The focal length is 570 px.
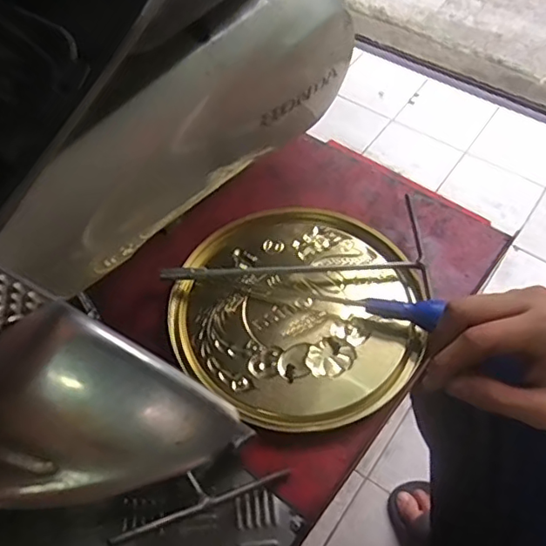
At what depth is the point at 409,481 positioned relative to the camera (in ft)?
3.042

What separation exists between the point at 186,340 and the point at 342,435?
176mm

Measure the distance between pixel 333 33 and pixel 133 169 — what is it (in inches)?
6.66

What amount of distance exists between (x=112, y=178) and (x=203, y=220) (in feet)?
0.822

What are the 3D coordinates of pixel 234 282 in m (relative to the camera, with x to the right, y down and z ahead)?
(-0.041, 0.010, 0.606)

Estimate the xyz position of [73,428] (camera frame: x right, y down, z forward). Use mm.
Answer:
(-36, 28, 102)

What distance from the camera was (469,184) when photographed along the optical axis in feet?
4.183

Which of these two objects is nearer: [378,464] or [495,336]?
[495,336]

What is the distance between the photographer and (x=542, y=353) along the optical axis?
13.11 inches

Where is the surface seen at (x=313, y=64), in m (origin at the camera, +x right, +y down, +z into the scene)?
(0.027, -0.144, 0.397)

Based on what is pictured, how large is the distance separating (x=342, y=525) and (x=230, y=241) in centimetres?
51.3

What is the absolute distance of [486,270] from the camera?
2.047 feet

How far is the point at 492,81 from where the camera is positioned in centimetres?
151.1

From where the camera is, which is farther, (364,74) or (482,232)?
(364,74)

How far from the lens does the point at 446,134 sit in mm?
1352

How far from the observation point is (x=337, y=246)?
0.638 metres

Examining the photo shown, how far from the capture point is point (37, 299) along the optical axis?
104mm

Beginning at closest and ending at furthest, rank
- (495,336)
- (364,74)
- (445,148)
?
1. (495,336)
2. (445,148)
3. (364,74)

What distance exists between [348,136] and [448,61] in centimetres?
43.2

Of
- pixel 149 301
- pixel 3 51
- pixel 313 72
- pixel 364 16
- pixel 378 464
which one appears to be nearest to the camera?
pixel 3 51

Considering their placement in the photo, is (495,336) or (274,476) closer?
(495,336)

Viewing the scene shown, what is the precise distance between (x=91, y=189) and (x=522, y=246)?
100.9cm

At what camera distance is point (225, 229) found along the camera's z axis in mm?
644
